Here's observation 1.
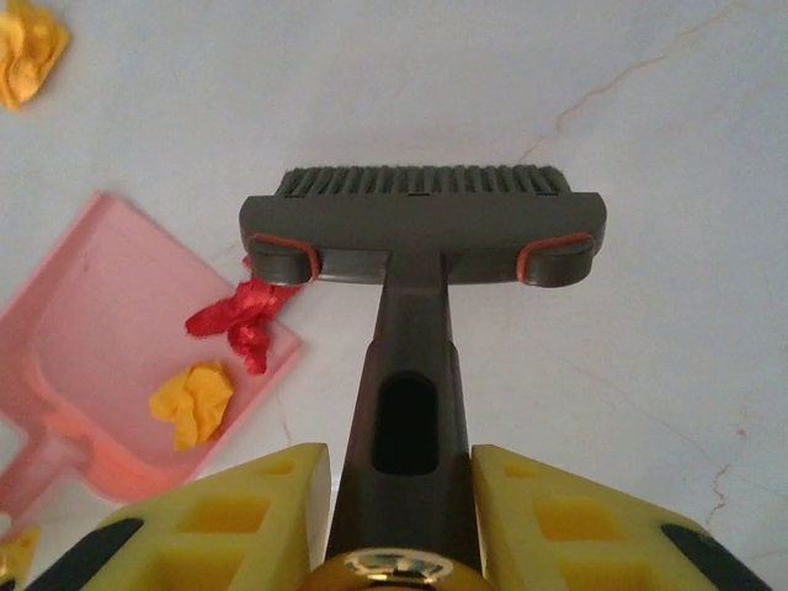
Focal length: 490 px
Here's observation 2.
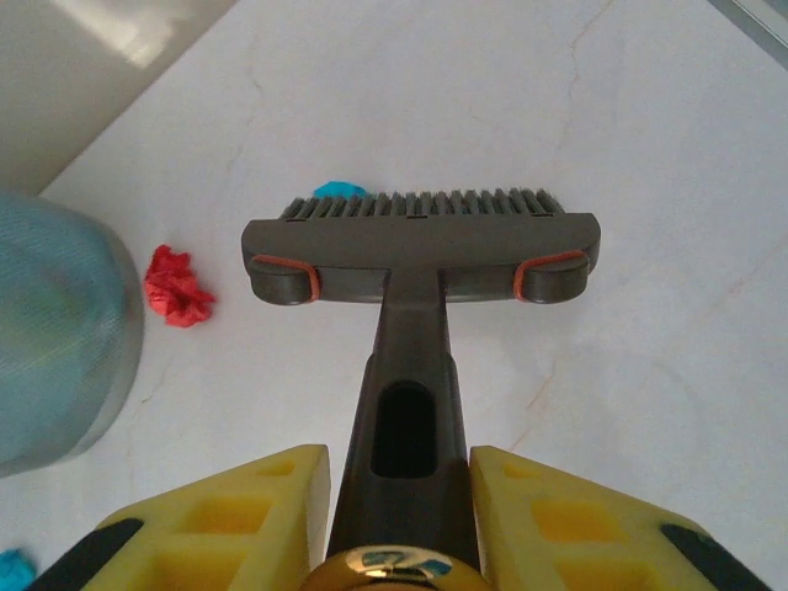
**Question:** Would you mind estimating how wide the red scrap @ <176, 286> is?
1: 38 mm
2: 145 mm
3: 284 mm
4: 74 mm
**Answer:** 1

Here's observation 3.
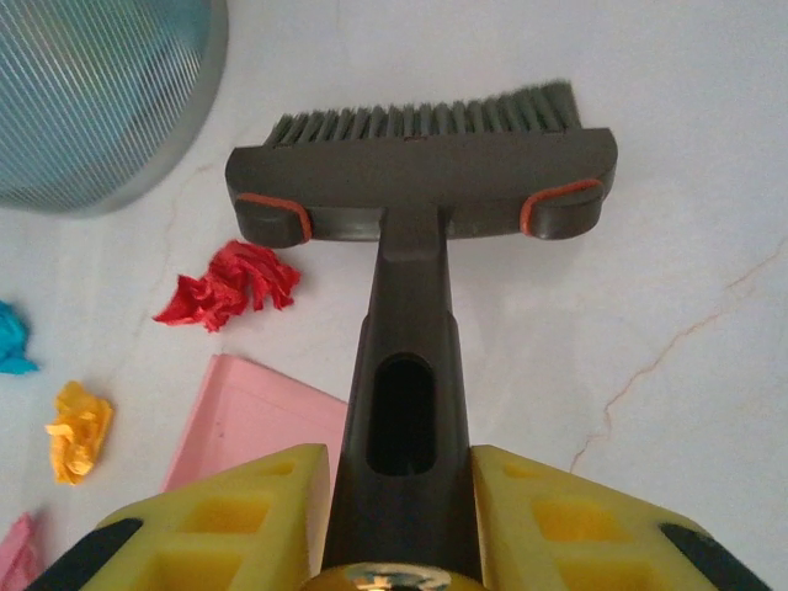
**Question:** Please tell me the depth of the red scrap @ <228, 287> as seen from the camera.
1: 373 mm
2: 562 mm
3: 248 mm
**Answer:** 3

